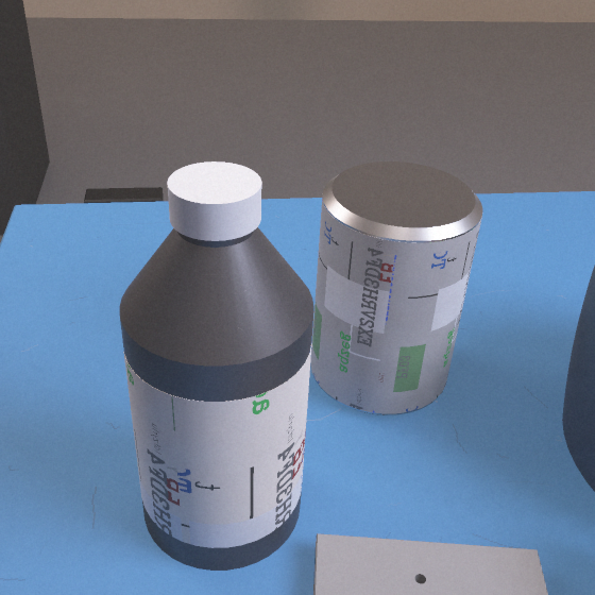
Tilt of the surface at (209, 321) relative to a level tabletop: 56°
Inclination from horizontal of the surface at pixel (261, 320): 55°
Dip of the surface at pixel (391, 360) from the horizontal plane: 90°
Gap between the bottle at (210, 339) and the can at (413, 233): 4.7 centimeters
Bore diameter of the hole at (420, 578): 0.4 centimeters
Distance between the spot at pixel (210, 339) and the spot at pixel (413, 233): 11.6 centimeters
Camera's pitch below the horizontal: 35°
